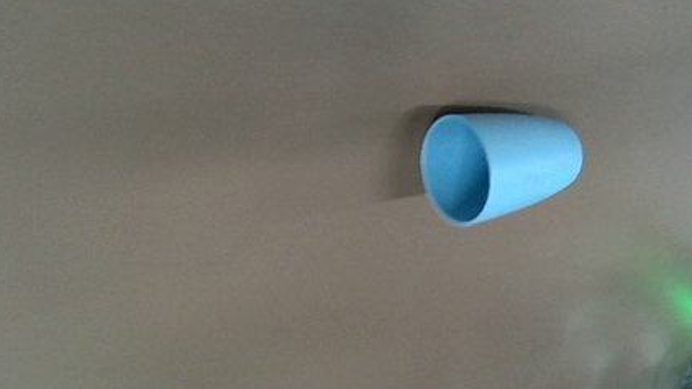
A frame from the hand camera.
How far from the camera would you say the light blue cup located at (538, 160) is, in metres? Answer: 0.449m
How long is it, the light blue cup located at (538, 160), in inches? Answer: 4.9in
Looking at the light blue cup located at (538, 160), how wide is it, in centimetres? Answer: 7.1cm
